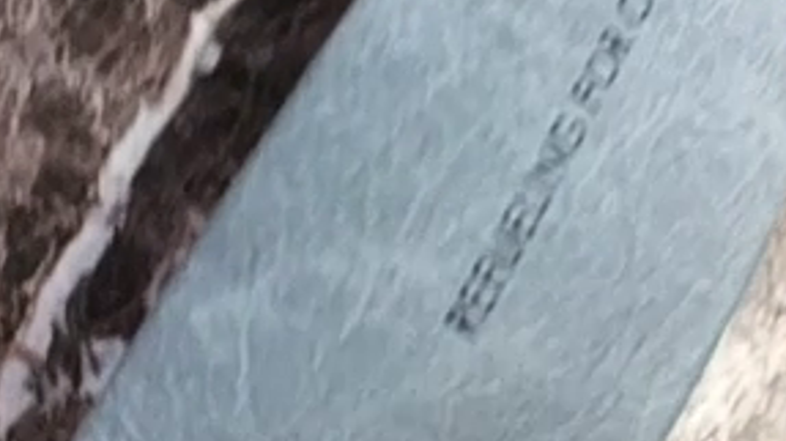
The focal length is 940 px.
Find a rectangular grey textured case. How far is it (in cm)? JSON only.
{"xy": [373, 436], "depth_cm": 11.0}
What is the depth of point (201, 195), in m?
0.147
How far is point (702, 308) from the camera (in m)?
0.117
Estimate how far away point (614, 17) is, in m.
0.123
